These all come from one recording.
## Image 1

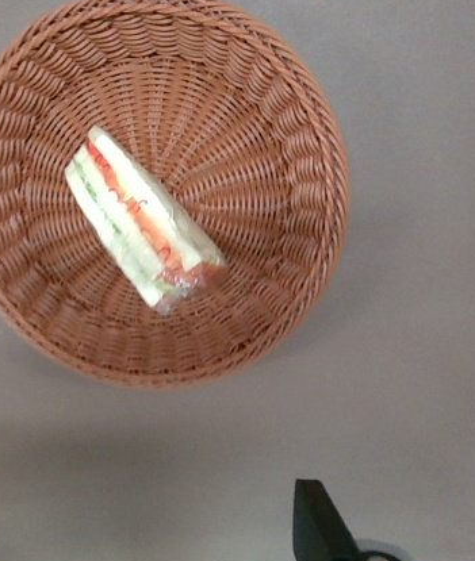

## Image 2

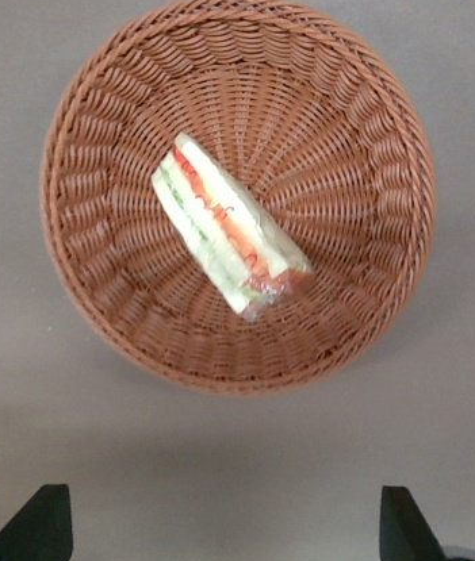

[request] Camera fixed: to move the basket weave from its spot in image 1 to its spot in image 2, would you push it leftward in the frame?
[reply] no
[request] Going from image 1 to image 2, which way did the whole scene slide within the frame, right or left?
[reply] right
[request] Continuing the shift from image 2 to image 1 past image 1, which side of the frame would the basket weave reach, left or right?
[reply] left
